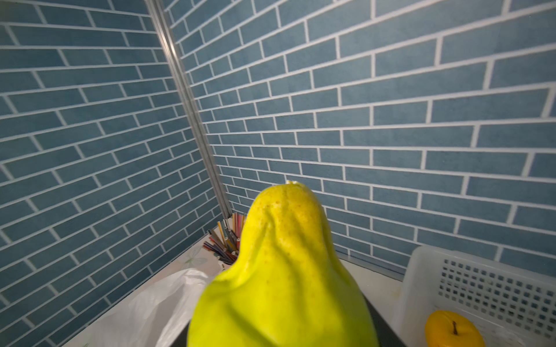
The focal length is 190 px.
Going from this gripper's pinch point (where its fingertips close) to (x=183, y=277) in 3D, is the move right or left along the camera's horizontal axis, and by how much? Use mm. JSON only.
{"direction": "left", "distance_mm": 118}

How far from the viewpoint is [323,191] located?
536mm

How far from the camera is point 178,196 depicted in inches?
29.03

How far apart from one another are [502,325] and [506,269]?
100 millimetres

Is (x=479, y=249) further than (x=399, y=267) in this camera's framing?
No

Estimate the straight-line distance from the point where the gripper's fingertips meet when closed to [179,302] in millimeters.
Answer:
189

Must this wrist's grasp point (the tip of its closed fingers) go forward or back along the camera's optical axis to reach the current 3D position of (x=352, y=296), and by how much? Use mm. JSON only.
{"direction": "back", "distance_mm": 30}

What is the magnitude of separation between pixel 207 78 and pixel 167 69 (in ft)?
0.522

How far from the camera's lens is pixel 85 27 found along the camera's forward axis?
1.661 ft

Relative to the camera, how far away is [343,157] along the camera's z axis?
459mm

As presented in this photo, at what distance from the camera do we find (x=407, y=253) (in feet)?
1.515

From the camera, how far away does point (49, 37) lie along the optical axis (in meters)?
0.463

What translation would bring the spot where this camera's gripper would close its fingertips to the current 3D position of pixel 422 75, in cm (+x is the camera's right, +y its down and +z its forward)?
(22.7, -21.2, 22.3)

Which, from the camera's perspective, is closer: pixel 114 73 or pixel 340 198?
pixel 340 198

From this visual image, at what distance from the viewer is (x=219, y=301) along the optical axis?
62 millimetres

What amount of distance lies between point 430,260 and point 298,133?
38.4 centimetres

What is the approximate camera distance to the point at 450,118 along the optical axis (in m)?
0.318

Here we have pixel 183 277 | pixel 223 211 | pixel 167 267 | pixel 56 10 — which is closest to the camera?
pixel 183 277

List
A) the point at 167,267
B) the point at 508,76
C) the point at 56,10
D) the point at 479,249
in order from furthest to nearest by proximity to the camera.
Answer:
the point at 167,267 → the point at 56,10 → the point at 479,249 → the point at 508,76

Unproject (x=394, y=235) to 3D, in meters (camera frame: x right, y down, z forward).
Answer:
(0.264, 0.118, 0.462)

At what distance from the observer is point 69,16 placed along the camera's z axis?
482mm

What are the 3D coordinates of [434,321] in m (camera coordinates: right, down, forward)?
(0.249, 0.213, 0.319)

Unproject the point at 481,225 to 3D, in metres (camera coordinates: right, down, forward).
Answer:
(0.359, 0.074, 0.353)

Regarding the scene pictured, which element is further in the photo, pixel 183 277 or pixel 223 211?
pixel 223 211

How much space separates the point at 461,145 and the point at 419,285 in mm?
243

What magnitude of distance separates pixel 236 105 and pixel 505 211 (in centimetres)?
63.5

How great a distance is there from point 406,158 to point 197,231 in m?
0.771
